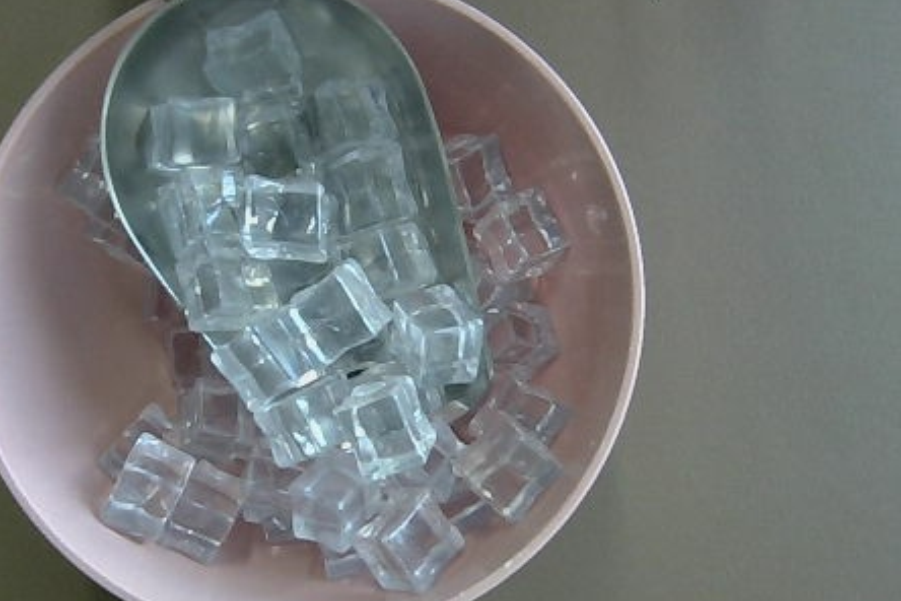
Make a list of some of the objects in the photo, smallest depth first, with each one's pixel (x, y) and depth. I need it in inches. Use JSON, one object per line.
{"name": "clear ice cube", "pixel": [435, 334], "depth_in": 10.6}
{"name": "clear ice cube", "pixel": [388, 427], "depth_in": 10.7}
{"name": "clear ice cube", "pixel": [260, 51], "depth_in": 11.0}
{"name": "clear ice cube", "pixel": [396, 258], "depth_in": 11.0}
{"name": "clear ice cube", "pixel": [289, 218], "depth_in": 11.0}
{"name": "clear ice cube", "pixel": [370, 179], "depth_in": 11.0}
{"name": "clear ice cube", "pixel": [301, 425], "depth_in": 11.0}
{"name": "clear ice cube", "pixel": [345, 110], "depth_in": 11.0}
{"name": "clear ice cube", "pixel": [406, 547], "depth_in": 11.1}
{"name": "clear ice cube", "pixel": [175, 132], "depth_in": 11.1}
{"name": "clear ice cube", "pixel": [508, 465], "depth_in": 11.2}
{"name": "clear ice cube", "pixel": [153, 474], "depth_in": 11.6}
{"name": "clear ice cube", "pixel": [208, 506], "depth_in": 11.8}
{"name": "clear ice cube", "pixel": [520, 236], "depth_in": 12.3}
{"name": "clear ice cube", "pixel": [477, 165], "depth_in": 12.5}
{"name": "clear ice cube", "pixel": [522, 338], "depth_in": 12.5}

